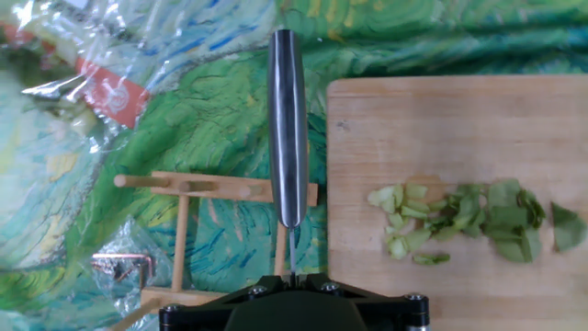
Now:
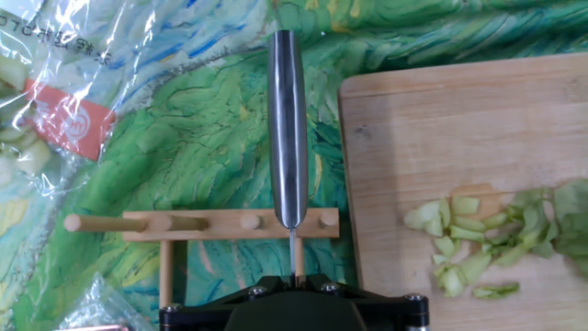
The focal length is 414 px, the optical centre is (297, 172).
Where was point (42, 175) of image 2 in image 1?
[91, 137]
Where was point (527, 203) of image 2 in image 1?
[465, 194]
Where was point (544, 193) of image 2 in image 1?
[481, 188]
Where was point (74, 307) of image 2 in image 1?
[111, 238]
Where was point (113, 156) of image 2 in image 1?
[146, 127]
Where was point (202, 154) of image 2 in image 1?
[215, 131]
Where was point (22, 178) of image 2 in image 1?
[74, 138]
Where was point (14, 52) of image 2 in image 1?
[68, 34]
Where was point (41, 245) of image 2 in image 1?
[88, 190]
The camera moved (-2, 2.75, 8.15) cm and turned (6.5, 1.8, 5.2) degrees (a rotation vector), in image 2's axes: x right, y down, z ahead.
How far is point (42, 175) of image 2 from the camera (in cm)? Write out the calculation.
In image 1: (91, 137)
Lens distortion: small
Without the rotation = (91, 137) rotated by (-6.5, -1.8, -5.2) degrees = (74, 204)
Parallax in x = 74 - 42 = 32 px
Pixels from centre = 74 - 297 = -223 px
Depth = (focal length * move right - pixels from centre * move ahead) / parallax = (414 * (-2) - (-223) * 8.15) / 32 = (-828 - (-1817.45)) / 32 = 989.45 / 32 = 30.9 cm
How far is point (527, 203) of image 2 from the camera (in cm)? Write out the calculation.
In image 1: (465, 194)
Lens distortion: small
Without the rotation = (465, 194) rotated by (-6.5, -1.8, -5.2) degrees = (455, 226)
Parallax in x = 455 - 527 = -72 px
Pixels from centre = 455 - 297 = 158 px
Depth = (focal length * move right - pixels from centre * move ahead) / parallax = (414 * (-2) - 158 * 8.15) / (-72) = (-828 - 1287.7) / (-72) = -2115.7 / (-72) = 29.4 cm
